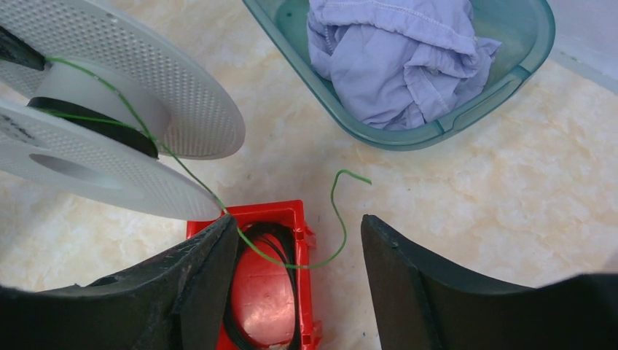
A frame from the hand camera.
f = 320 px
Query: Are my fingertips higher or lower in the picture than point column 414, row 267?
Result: higher
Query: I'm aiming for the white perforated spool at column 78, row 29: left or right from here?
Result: left
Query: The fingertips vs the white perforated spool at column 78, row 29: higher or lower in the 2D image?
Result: lower
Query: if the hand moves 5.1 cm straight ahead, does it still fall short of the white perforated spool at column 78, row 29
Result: yes
